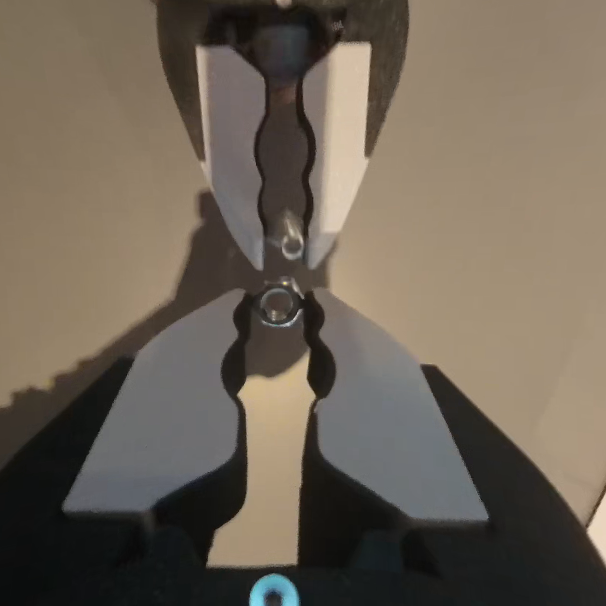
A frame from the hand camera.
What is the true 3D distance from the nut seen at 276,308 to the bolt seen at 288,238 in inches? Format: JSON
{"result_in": 2}
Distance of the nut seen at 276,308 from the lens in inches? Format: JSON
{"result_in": 6}
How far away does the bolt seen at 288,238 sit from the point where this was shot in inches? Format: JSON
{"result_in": 7}
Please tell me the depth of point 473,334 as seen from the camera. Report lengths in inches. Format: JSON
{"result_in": 13}
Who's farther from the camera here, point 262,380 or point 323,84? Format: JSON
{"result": "point 262,380"}
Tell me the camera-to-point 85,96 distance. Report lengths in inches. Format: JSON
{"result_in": 11}
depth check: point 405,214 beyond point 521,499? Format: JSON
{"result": true}
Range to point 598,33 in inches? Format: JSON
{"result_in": 12}
